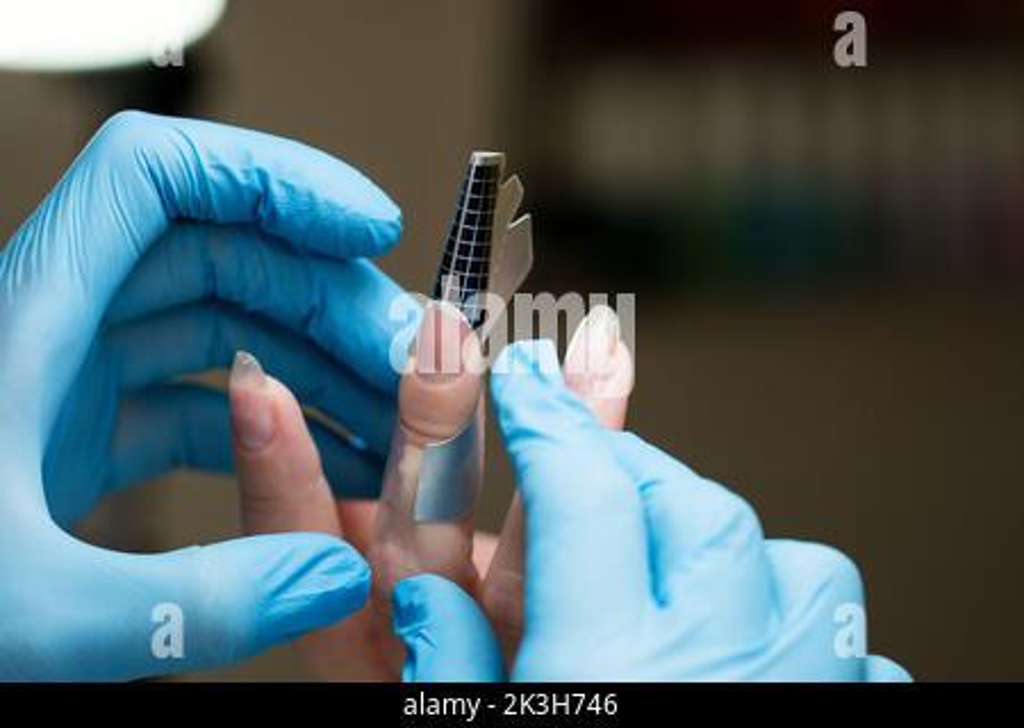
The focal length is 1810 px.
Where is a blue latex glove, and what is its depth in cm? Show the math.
Position in the image: (636, 569)
Edges: (403, 583), (904, 674)
Size in pixels = √((904 - 403)² + (674 - 583)²) = 509 px
Real size ≈ 9.8 cm
Depth = focal length · real size / size in pixels = 1810 · 9.8 / 509 = 34.8 cm
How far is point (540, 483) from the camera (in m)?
0.351
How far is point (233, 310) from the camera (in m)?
0.446
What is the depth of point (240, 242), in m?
0.428
